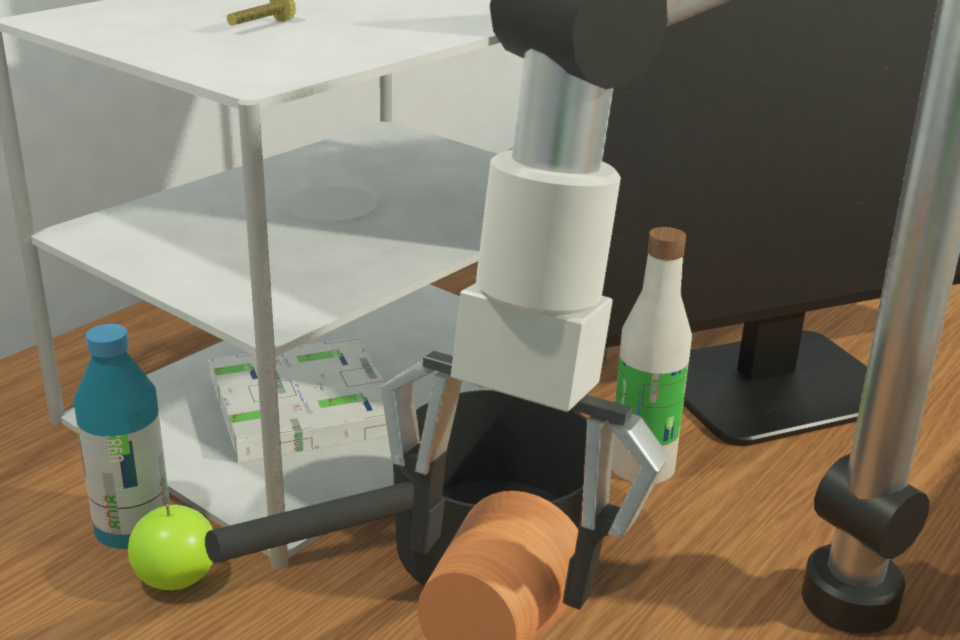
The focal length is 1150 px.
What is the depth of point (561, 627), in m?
0.871
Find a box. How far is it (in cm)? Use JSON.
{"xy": [309, 397], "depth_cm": 109.6}
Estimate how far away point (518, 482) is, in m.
1.027
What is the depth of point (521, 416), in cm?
99.7
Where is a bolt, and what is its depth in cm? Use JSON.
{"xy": [273, 8], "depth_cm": 93.0}
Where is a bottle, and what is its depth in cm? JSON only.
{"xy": [655, 353], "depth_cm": 97.6}
